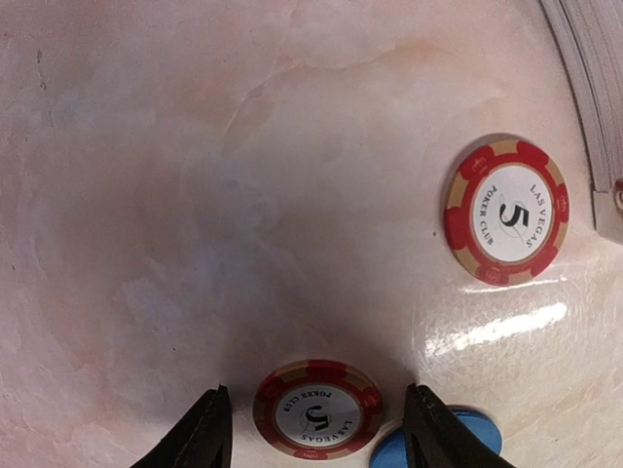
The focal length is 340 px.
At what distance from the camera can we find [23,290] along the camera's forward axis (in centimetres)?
9.5

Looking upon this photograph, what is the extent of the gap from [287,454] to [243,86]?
0.11 metres

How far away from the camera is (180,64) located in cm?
8.0

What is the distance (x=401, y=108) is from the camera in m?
0.08

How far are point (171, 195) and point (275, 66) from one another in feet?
0.14

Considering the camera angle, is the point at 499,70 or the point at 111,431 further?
the point at 111,431

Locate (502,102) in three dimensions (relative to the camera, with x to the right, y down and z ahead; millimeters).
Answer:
(51, -35, 78)

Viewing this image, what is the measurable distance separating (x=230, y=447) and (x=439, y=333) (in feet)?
0.23

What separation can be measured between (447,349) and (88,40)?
144 mm

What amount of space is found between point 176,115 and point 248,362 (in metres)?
0.07

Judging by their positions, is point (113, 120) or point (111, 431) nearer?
point (113, 120)

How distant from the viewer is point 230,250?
8.9 cm

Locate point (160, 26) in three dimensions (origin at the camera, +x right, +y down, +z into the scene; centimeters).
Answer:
(-4.3, -5.8, 7.8)

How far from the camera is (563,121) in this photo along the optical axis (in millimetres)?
78

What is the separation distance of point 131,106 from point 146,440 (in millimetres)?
116

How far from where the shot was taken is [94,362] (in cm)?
9.8

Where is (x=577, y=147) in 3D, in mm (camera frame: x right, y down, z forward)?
(79, -26, 79)

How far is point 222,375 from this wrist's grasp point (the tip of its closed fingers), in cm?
3.0

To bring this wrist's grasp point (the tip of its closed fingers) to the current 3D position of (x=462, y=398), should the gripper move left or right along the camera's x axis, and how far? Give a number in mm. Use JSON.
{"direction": "right", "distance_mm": 47}

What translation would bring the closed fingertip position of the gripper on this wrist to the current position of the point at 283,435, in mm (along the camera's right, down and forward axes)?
(-10, 13, 2)

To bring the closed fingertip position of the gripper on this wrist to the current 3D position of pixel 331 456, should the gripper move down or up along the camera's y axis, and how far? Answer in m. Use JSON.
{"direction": "down", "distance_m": 0.022}

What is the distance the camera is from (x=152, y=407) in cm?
10.0

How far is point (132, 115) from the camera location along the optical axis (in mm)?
83

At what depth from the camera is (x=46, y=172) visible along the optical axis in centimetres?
8.7
